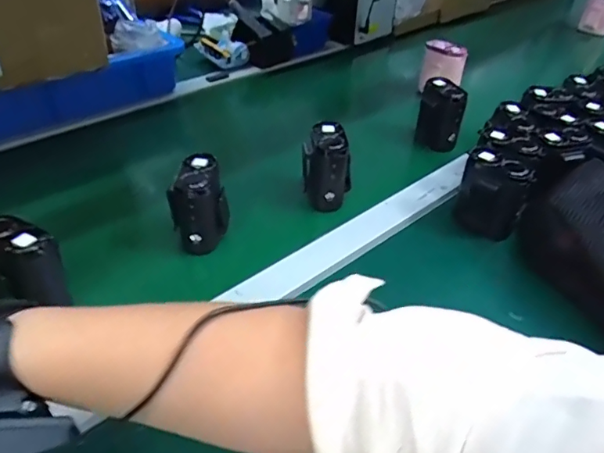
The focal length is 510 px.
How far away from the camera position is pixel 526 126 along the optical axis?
597 mm

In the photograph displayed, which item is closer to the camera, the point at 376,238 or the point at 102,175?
the point at 376,238

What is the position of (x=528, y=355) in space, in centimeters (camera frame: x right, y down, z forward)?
(11.2, 6.4, 25.0)

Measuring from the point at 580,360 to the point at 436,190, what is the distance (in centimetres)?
40.4

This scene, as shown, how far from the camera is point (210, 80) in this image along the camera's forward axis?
0.863 meters

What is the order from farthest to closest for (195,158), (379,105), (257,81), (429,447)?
(379,105) → (257,81) → (195,158) → (429,447)

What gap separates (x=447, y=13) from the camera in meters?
1.204

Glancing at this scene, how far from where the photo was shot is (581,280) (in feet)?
1.415

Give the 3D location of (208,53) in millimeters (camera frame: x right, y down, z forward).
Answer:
(-163, -301, 883)

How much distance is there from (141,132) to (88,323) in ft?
1.876

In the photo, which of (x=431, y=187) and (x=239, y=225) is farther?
(x=239, y=225)

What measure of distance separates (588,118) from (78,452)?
0.641m

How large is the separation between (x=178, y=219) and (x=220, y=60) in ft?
1.520

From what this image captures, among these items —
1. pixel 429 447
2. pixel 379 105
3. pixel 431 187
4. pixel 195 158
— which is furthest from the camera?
pixel 379 105

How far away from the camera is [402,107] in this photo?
109.2 cm

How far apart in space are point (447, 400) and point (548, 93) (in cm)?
55.5

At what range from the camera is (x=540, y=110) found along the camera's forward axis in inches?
25.05

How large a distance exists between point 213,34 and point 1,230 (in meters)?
0.664

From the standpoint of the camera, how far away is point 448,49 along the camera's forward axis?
810 millimetres

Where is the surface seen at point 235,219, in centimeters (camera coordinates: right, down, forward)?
(-15.9, -1.8, 120.3)

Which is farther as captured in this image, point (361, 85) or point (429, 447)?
point (361, 85)

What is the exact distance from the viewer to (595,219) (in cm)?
46.7

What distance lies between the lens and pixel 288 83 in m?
1.019
